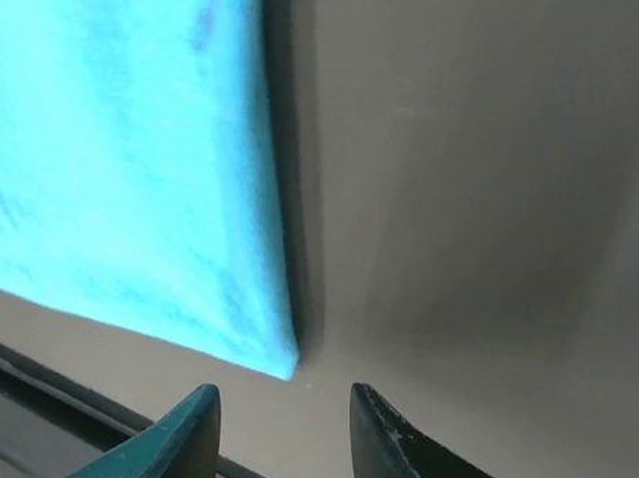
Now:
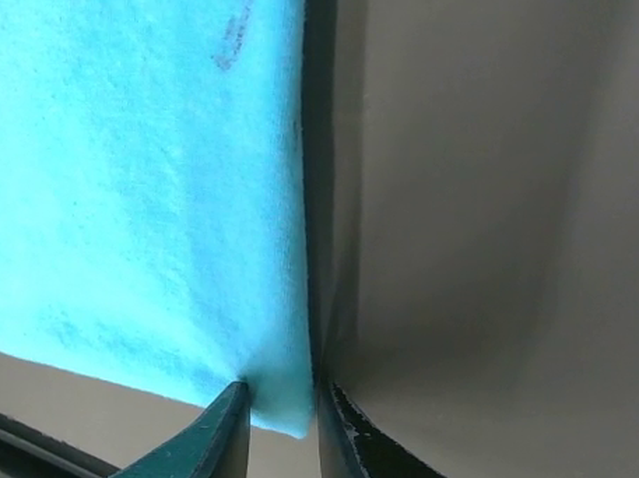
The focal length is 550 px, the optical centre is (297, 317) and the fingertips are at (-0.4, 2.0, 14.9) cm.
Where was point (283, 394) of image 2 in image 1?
[268, 338]
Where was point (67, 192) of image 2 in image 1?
[84, 162]
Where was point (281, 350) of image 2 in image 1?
[261, 293]
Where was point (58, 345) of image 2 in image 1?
[82, 296]
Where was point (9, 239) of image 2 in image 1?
[40, 205]
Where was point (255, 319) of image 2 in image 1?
[236, 265]
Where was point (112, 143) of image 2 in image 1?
[116, 117]
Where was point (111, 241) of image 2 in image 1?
[123, 204]
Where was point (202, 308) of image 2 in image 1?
[197, 260]
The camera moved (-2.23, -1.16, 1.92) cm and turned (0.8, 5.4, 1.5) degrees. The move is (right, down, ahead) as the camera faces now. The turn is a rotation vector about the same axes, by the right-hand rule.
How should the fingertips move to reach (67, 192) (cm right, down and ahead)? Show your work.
In image 1: (84, 162)
Lens distortion: small
Without the rotation = (84, 162) rotated by (-0.8, -5.4, -1.5) degrees = (19, 170)
Parallax in x = 19 - 67 = -48 px
Pixels from centre = 19 - 297 = -278 px
Depth = (focal length * move right - pixels from centre * move ahead) / parallax = (550 * (-2.23) - (-278) * 1.92) / (-48) = (-1226.5 - (-533.76)) / (-48) = -692.74 / (-48) = 14.4 cm
Right of the camera = (x - centre x) * depth / focal length = (67 - 297) * 14.4 / 550 = -6.0 cm
Down from the camera = (y - centre y) * depth / focal length = (192 - 317) * 14.4 / 550 = -3.3 cm
From the fingertips = (right, down, depth) - fingertips = (-6.0, -3.3, 14.4) - (-0.4, 2.0, 14.9) = (-5.6, -5.3, -0.5) cm
Would closing now pinch that exact spot? no
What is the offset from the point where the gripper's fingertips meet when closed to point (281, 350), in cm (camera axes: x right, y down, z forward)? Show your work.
In image 1: (261, 293)
Lens distortion: small
Without the rotation = (261, 293) rotated by (-0.8, -5.4, -1.5) degrees = (208, 302)
Parallax in x = 208 - 281 = -73 px
Pixels from centre = 208 - 297 = -89 px
Depth = (focal length * move right - pixels from centre * move ahead) / parallax = (550 * (-2.23) - (-89) * 1.92) / (-73) = (-1226.5 - (-170.88)) / (-73) = -1055.62 / (-73) = 14.5 cm
Right of the camera = (x - centre x) * depth / focal length = (281 - 297) * 14.5 / 550 = -0.4 cm
Down from the camera = (y - centre y) * depth / focal length = (350 - 317) * 14.5 / 550 = 0.9 cm
From the fingertips = (right, down, depth) - fingertips = (-0.4, 0.9, 14.5) - (-0.4, 2.0, 14.9) = (0.0, -1.1, -0.4) cm
Would closing now pinch that exact spot? maybe
